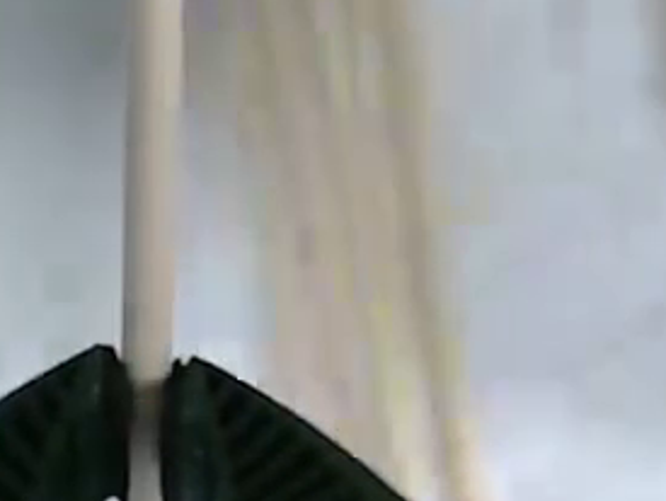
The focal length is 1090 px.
<question>If I'm looking through this camera, how far away is the point at x=635, y=245 in cm? Format: JSON</question>
<answer>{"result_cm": 22}</answer>
<question>Tell me the distance from the camera to the point at x=485, y=398. Give it in cm. Format: JSON</question>
<answer>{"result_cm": 21}</answer>
<question>So how far away from us is the point at x=30, y=156 in this picture in cm? Format: JSON</question>
<answer>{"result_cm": 18}</answer>
<question>How far are the point at x=635, y=245 and the point at x=289, y=170 from each other in cm? Format: JSON</question>
<answer>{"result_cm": 7}</answer>
<question>What's the z-distance of the point at x=30, y=129 from the camera in cm? Format: JSON</question>
<answer>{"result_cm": 18}</answer>
<question>What distance separates the point at x=454, y=371 from the camera in cm? Format: JSON</question>
<answer>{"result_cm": 21}</answer>
